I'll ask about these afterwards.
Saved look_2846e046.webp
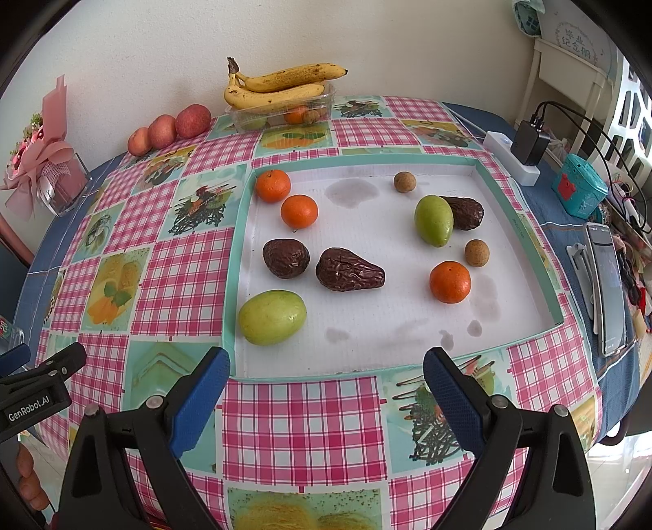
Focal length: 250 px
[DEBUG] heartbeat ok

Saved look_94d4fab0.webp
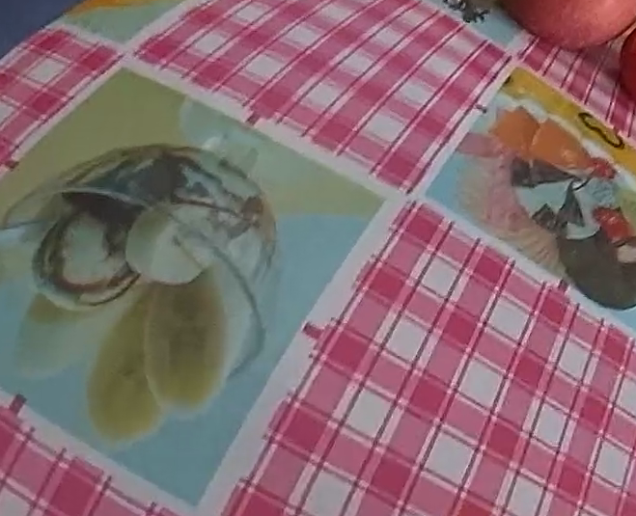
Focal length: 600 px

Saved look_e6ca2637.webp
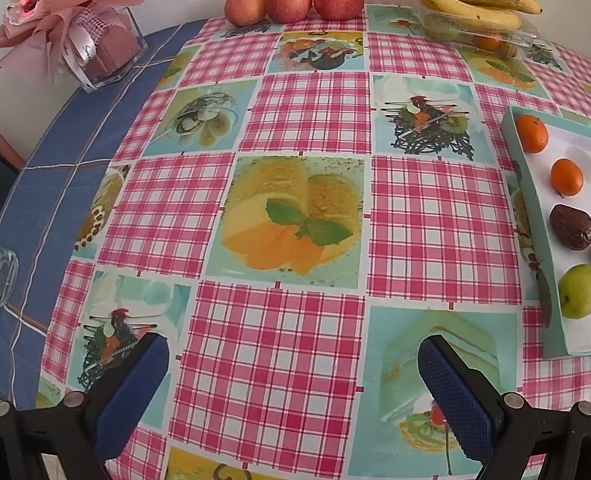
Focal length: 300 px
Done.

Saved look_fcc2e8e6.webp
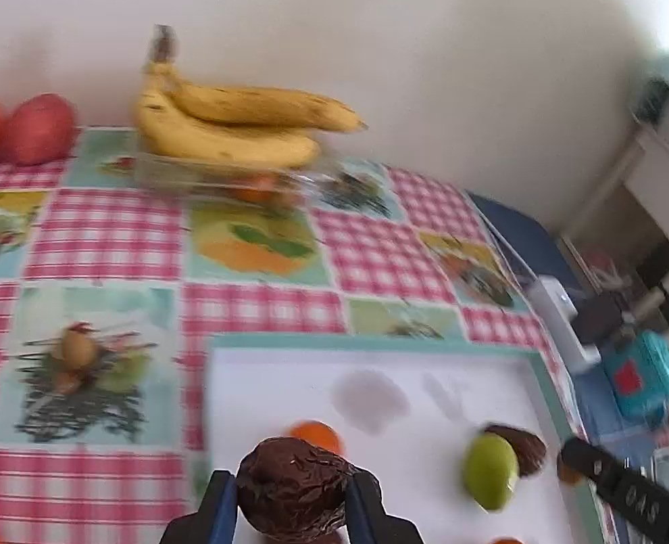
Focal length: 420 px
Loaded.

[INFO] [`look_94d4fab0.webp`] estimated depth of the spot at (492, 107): 23.6 cm
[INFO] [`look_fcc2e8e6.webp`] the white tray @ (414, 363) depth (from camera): 30.9 cm
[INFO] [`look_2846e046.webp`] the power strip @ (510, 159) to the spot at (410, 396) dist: 37.5 cm
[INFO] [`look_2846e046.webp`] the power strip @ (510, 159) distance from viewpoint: 27.7 cm
